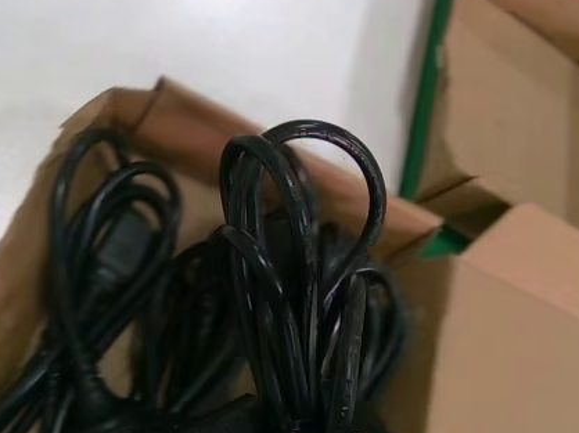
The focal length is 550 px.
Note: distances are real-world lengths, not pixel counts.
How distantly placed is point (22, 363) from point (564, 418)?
0.292 meters

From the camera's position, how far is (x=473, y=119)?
43.5 centimetres

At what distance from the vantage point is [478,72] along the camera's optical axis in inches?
17.86

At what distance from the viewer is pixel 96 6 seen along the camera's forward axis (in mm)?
319

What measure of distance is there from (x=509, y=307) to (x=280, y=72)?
20.7cm

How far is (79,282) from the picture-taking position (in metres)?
0.252

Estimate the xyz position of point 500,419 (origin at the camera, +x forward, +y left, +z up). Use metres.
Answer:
(0.299, -0.113, -0.109)

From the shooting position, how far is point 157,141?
0.939 ft

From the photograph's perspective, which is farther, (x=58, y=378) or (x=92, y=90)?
(x=92, y=90)

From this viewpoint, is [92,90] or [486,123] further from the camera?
[486,123]

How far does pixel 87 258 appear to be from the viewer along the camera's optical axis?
25.8cm

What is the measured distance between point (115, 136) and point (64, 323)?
9.6 centimetres

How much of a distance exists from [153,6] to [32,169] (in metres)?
0.135

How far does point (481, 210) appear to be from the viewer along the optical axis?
13.86 inches

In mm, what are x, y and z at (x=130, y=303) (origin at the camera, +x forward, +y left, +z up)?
(262, 78, -43)

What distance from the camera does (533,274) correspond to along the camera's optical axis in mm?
334

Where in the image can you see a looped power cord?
(299,271)

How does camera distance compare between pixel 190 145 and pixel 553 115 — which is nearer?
pixel 190 145
